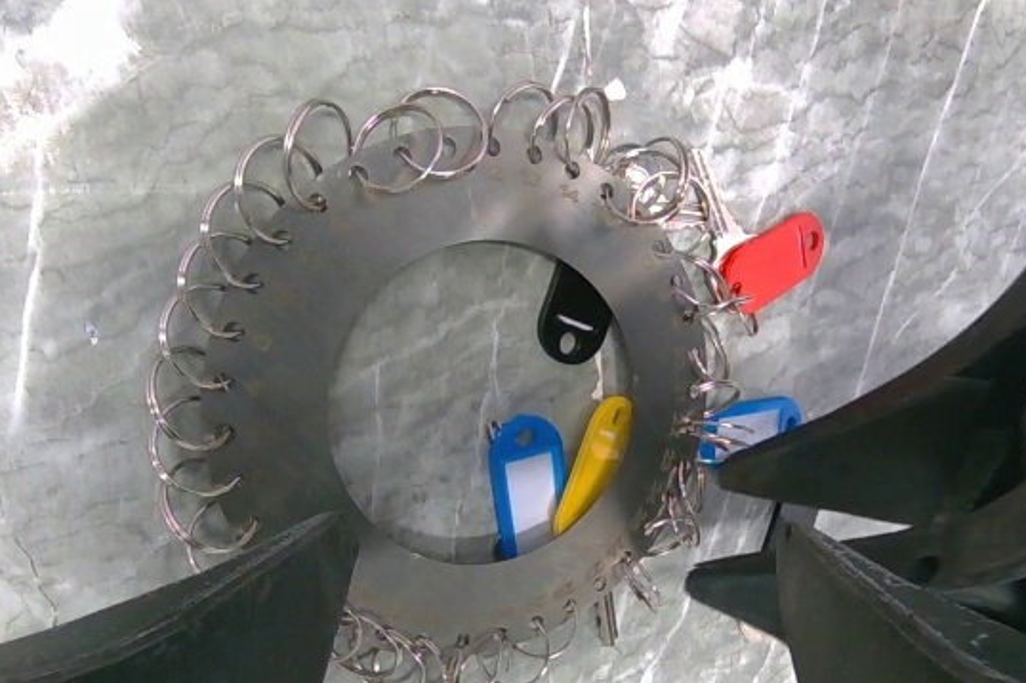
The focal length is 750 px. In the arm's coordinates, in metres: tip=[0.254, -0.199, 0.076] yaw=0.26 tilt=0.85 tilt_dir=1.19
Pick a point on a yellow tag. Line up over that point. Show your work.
Yellow tag: pixel (607, 434)
Where the gripper would land: (434, 461)
Offset right in the picture ~ 0.050 m
Offset up in the picture ~ 0.004 m
Picture right, in the arm's axes = (cos(yaw), sin(yaw)) = (cos(0.26), sin(0.26)) = (0.966, 0.257)
Picture up, in the arm's axes = (-sin(yaw), cos(yaw)) = (-0.257, 0.966)
Move = offset right * picture right + offset up * picture up = 0.050 * (0.966, 0.257) + 0.004 * (-0.257, 0.966) = (0.047, 0.017) m
New position = tip + move = (0.254, -0.199) + (0.047, 0.017) = (0.301, -0.182) m
Length of the move = sqrt(0.047**2 + 0.017**2) = 0.050 m
Lined up already (within 0.02 m)? 0.050 >= 0.02, so no
